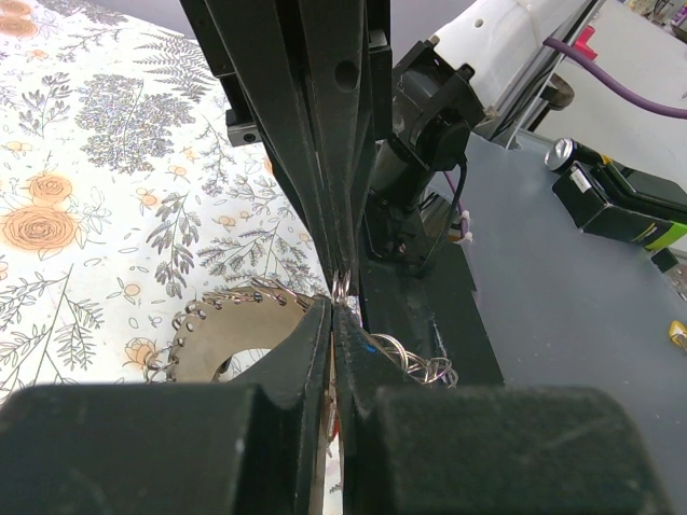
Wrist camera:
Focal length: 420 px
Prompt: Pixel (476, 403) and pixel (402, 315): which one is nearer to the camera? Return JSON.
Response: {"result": "pixel (476, 403)"}

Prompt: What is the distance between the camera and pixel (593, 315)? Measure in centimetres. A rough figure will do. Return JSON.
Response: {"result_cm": 47}

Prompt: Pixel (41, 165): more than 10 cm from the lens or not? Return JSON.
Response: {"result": true}

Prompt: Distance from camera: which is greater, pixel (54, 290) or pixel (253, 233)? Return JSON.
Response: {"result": "pixel (253, 233)"}

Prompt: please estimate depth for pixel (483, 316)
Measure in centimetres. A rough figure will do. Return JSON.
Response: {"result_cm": 40}

